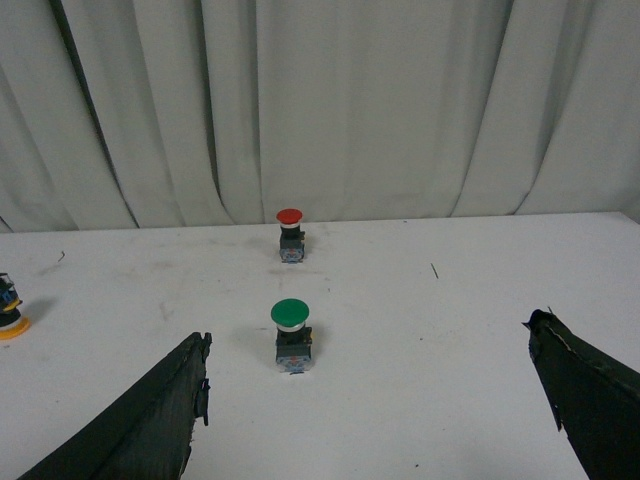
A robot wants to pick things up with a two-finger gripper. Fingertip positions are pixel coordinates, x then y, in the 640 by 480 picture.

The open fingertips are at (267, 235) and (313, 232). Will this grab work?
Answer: Yes

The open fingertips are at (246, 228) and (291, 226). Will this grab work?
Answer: No

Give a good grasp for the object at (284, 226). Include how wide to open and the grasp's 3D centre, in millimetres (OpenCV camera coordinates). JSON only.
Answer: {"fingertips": [[271, 234], [309, 231]], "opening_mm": 58, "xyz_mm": [-46, -17, 596]}

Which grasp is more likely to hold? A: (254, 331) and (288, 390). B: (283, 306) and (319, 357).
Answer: B

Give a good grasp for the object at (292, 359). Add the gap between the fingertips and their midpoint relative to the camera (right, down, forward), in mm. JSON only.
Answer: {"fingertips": [[263, 332], [320, 333]], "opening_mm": 60, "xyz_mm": [-30, 92, 414]}

